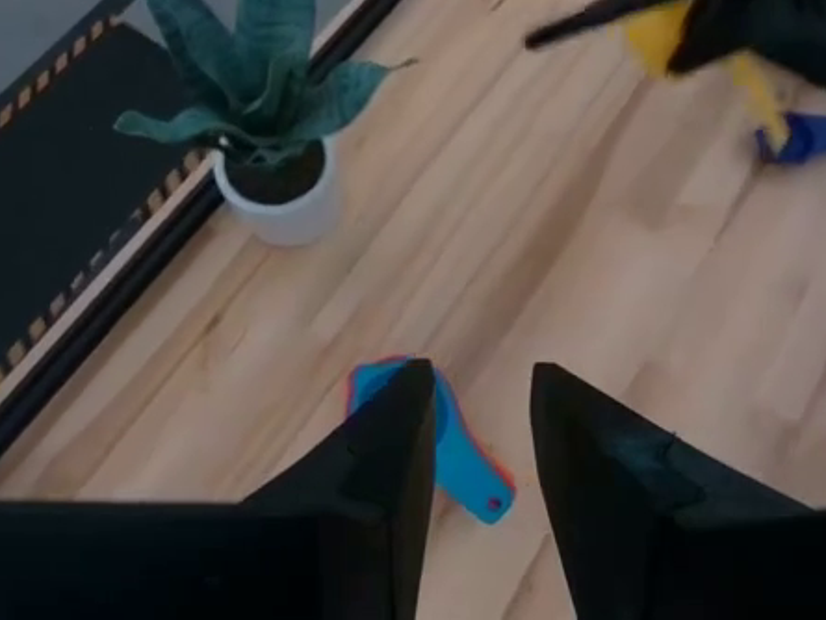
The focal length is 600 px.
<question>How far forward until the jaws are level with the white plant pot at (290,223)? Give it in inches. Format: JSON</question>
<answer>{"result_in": 14.7}</answer>
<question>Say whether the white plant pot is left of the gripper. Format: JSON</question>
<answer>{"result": true}</answer>
